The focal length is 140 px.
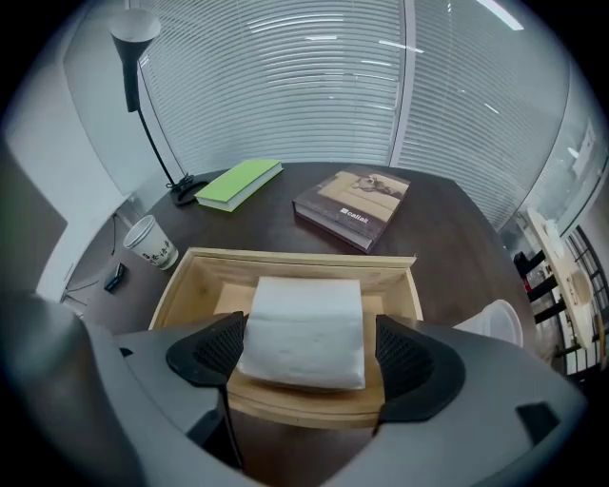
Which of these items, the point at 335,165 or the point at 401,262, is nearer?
the point at 401,262

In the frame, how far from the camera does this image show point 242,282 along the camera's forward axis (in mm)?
174

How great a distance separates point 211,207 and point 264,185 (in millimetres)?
152

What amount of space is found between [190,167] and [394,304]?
0.996 meters

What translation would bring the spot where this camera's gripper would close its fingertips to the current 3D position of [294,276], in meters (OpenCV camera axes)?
(-0.002, -0.023, 0.032)

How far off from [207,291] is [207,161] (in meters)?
0.740

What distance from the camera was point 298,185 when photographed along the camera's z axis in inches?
13.96

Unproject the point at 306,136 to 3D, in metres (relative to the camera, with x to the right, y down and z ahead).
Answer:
(0.011, -0.423, 0.477)

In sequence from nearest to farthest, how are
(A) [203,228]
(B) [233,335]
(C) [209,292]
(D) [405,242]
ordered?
(B) [233,335], (C) [209,292], (D) [405,242], (A) [203,228]

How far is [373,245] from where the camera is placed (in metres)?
0.212

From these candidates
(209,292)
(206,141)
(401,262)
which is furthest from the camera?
(206,141)

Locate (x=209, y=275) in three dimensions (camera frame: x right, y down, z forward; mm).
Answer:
(-118, 37, 160)

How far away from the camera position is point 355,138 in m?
0.454

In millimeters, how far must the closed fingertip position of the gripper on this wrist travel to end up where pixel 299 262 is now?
43

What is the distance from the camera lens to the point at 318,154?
1.739 ft

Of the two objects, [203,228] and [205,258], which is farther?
[203,228]

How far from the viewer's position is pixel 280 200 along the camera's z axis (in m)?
0.317

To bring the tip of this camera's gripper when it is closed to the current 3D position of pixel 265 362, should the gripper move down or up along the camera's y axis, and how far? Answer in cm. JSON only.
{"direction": "down", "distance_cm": 2.0}

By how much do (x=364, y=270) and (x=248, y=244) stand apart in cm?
19.3

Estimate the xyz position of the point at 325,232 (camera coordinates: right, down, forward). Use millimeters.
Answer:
(38, -22, 243)

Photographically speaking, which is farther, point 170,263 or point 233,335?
point 170,263

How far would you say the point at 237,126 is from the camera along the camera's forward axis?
0.454 metres

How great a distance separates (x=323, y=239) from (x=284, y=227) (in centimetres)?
7.4

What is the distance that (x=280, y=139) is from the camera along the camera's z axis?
1.629 ft

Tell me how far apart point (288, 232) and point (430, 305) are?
0.243 meters

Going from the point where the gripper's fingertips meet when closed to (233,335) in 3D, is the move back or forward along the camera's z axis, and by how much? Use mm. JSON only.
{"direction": "back", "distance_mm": 36}

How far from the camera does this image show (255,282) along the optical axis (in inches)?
6.55
